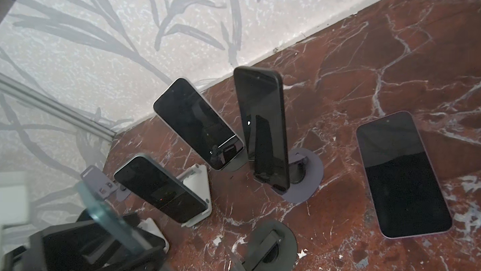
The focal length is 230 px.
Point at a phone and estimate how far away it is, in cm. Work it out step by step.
Location: (411, 209)
Edges: (378, 118), (420, 235)
Apparent size = sqrt((420 - 378)^2 + (235 - 118)^2) = 124 px
Real size ≈ 14.4 cm
Depth = focal length * real size / apparent size = 230 * 14.4 / 124 = 26.7 cm
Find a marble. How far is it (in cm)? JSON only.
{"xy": [470, 51], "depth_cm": 29.6}
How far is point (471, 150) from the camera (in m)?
0.256
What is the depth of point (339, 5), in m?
0.459
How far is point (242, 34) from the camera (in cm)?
52.3
